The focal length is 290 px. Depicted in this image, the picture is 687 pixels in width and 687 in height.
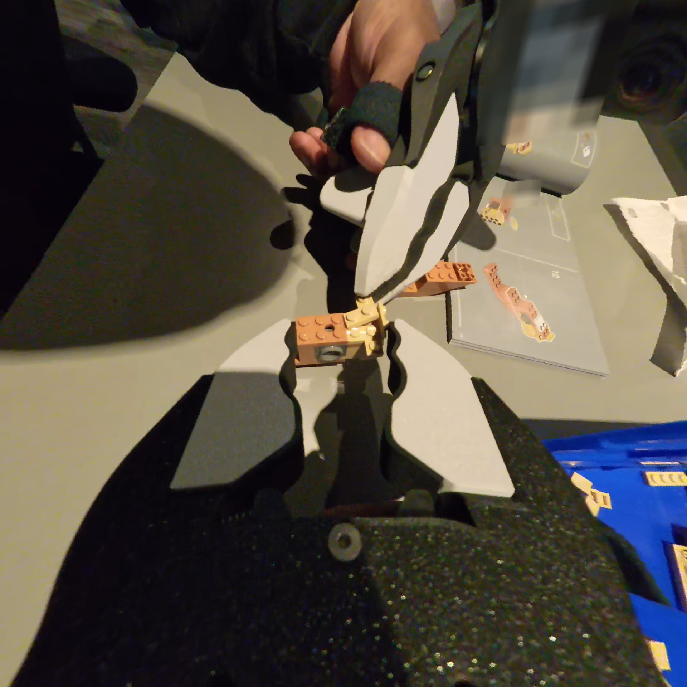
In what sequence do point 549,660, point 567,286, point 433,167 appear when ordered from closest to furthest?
point 549,660, point 433,167, point 567,286

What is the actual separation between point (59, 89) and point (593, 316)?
41.0 cm

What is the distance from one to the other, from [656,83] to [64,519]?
30.0 cm

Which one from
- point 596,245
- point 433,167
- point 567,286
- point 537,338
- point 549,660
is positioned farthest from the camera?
point 596,245

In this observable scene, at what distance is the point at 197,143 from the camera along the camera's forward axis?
0.21 meters

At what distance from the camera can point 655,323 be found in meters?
0.25

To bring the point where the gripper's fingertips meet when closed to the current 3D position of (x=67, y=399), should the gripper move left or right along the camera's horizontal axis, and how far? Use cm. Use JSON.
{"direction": "left", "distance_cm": 12.7}

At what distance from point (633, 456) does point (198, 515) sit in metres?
0.17

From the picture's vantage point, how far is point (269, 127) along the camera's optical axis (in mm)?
236

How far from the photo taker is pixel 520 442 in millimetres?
73

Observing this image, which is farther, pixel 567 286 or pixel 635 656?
pixel 567 286

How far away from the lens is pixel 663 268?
270 millimetres

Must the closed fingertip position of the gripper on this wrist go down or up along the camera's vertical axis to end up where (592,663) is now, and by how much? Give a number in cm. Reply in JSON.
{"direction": "down", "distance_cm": 5.2}

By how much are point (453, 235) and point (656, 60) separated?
0.309ft

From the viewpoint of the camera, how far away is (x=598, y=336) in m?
0.22

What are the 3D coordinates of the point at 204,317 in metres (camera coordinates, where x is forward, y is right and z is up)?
(0.163, -0.079, 0.015)

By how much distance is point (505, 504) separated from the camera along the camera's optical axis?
0.196 feet

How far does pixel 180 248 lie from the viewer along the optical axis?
0.18 metres

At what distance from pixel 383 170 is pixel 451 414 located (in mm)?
107

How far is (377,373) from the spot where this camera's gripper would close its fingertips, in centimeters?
4.6

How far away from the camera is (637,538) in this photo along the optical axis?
0.547 ft

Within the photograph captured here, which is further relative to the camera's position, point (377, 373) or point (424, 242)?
point (377, 373)

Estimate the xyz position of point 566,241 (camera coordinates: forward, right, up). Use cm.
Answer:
(26.0, 20.1, 9.2)

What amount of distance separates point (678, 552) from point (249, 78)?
1.397ft

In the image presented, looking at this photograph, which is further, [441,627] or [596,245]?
[596,245]

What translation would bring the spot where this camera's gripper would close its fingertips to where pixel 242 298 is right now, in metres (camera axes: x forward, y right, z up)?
(0.029, -0.061, 0.017)

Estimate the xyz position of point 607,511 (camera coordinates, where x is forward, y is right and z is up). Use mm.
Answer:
(169, 155, -99)
